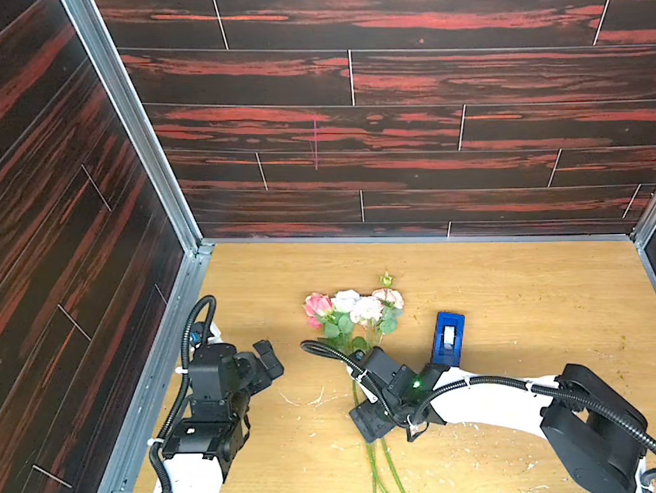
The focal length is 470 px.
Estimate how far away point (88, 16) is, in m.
0.806
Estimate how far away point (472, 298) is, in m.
1.104
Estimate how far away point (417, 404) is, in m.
0.639
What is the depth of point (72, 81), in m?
0.807
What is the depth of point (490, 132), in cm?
98.7
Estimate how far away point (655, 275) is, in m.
1.202
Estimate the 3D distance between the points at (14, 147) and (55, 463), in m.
0.502
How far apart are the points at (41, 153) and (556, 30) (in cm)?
88.5
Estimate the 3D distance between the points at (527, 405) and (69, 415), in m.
0.773
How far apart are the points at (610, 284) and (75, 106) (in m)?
1.177
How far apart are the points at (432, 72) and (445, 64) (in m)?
0.031
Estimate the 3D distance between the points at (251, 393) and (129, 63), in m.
0.680
